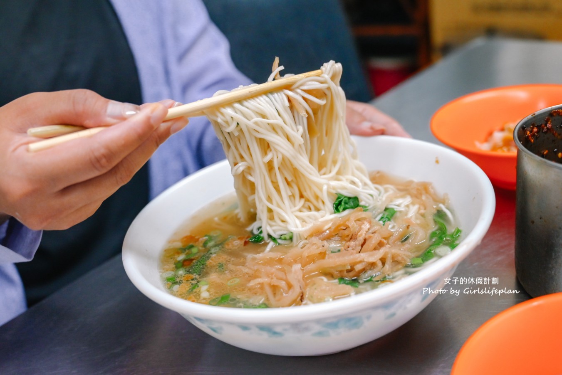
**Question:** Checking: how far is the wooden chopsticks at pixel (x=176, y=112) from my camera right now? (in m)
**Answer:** approximately 0.364 m

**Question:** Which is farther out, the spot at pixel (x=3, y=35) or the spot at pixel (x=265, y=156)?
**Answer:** the spot at pixel (x=3, y=35)

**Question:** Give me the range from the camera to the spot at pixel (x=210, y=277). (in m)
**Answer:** approximately 0.393 m

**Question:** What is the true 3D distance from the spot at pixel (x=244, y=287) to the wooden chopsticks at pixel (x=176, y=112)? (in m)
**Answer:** approximately 0.106 m

